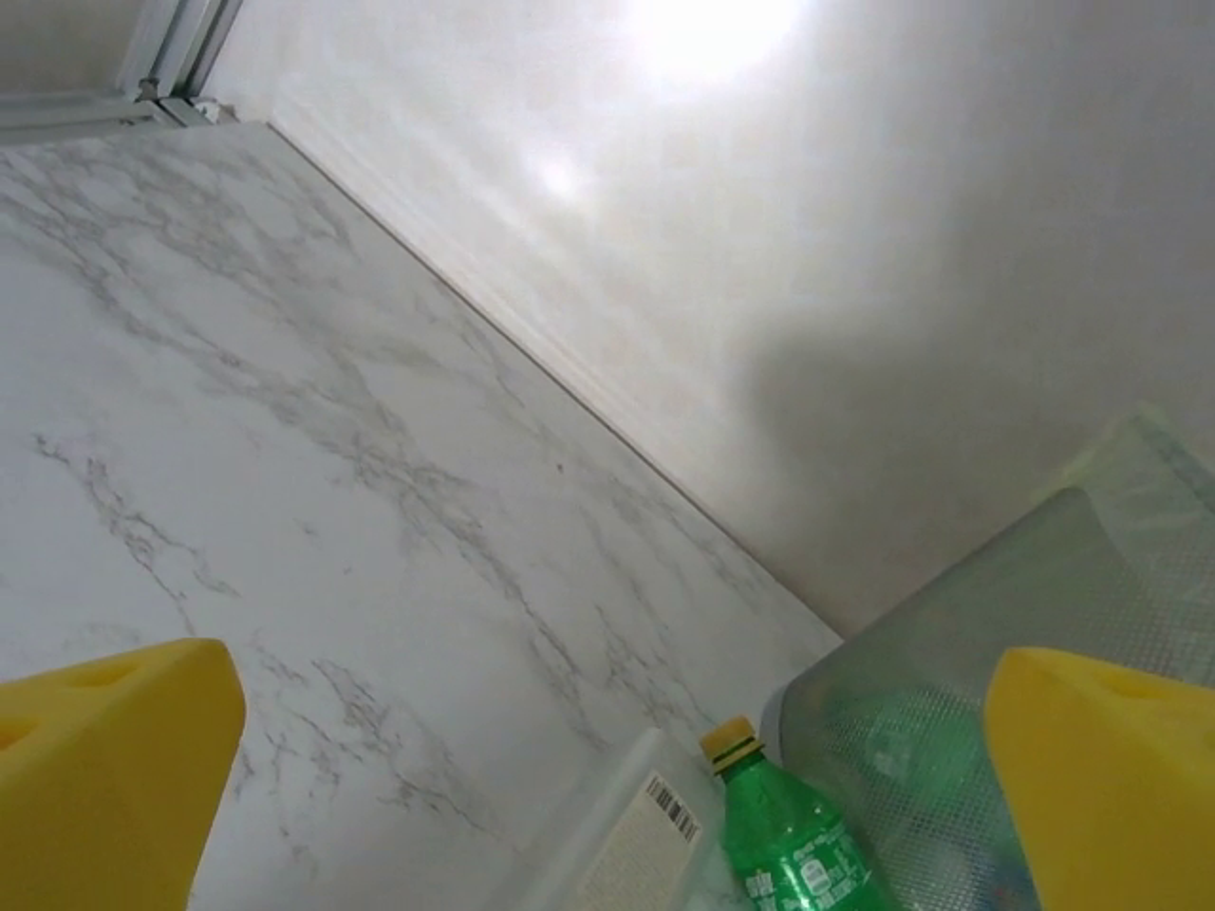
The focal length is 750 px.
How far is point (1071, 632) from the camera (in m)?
0.342
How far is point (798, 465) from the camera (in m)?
0.593
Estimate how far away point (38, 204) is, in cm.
35.9
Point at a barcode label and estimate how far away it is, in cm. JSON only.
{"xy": [655, 788], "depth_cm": 30.7}
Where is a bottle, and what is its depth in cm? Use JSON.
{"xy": [794, 855], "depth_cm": 35.9}
